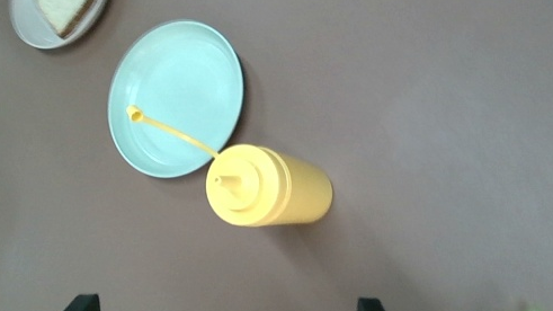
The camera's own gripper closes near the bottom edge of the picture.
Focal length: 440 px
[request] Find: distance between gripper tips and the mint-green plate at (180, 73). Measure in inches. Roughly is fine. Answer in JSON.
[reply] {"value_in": 17}
